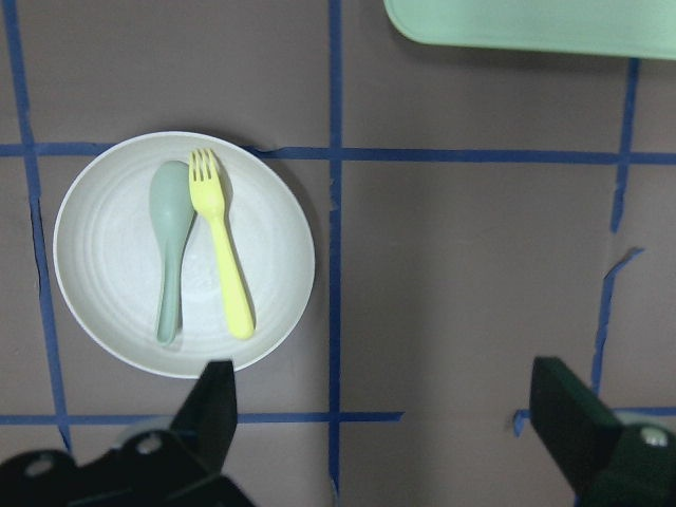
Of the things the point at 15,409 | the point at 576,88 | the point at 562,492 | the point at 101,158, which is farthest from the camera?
the point at 562,492

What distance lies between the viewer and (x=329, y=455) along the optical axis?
0.46 metres

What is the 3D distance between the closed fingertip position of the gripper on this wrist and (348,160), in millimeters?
267

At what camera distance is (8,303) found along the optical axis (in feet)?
1.36

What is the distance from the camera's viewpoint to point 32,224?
15.82 inches

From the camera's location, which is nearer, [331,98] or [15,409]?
[331,98]

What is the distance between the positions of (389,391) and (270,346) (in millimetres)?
120

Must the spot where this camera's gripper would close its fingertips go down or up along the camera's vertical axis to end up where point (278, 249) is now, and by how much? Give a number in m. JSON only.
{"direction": "up", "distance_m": 0.041}

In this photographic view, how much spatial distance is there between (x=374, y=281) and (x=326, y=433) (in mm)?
151

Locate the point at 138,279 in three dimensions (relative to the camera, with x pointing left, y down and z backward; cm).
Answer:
(17.3, 2.3, -41.2)

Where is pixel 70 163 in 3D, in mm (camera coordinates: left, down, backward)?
(220, -71, -392)

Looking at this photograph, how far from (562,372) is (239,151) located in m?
0.29

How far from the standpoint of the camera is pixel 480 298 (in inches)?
17.01

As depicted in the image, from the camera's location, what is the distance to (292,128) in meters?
0.39

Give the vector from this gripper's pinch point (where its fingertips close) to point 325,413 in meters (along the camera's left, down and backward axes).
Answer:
(0.030, 0.109, -0.291)

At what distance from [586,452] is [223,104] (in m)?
0.35

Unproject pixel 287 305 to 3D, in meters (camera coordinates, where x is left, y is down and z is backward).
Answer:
(0.049, 0.045, -0.416)

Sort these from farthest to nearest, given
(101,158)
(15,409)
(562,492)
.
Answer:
(562,492) → (15,409) → (101,158)

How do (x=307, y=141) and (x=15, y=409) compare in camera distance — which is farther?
(x=15, y=409)

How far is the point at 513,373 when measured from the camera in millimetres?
450

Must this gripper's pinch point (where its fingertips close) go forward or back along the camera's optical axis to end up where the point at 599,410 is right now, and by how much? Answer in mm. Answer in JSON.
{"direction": "back", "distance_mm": 46}

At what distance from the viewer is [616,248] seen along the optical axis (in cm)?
42.8

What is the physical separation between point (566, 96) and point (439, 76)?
0.10 metres

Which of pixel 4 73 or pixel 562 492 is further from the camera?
pixel 562 492

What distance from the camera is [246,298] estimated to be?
413 mm

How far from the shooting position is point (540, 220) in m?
0.42

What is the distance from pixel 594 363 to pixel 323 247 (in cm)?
27.0
